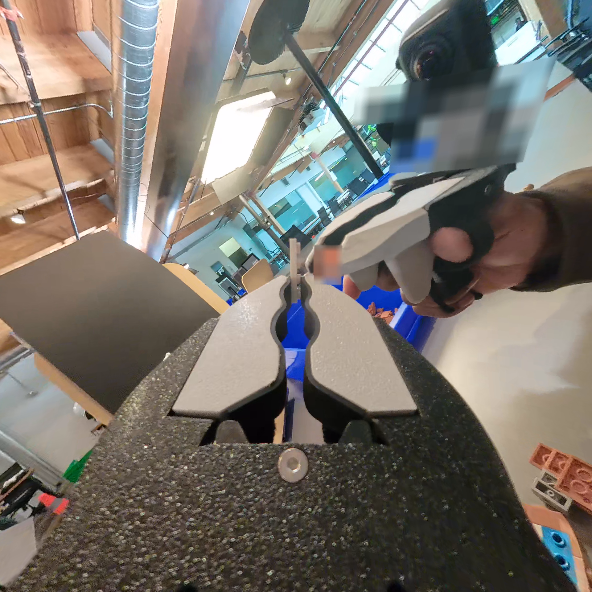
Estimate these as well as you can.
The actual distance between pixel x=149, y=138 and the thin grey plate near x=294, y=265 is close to 374 centimetres.
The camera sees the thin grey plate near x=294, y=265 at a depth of 13 centimetres.
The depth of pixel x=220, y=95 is 381 centimetres.
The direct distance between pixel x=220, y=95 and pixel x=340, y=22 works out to 310 centimetres.
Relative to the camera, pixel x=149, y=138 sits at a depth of 291 centimetres.
